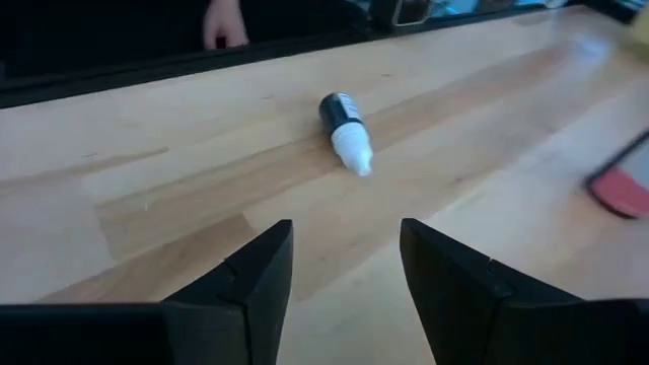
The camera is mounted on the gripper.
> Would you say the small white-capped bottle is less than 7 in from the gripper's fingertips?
yes
